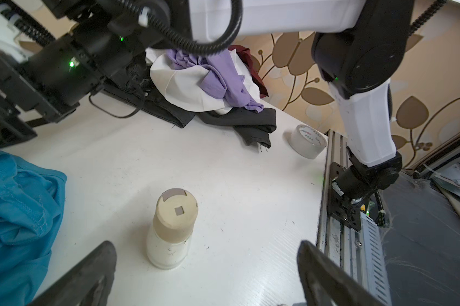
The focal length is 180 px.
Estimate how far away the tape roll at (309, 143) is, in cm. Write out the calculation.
Actual span ~ 9.2 cm
Edges: (293, 131), (320, 151)
Apparent span = sqrt((320 - 293)**2 + (151 - 131)**2) = 34 px
Depth = focal length * actual span / apparent span = 180 * 9.2 / 34 = 48.7 cm
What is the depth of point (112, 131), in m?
0.408
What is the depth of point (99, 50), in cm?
20.0
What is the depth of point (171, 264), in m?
0.248
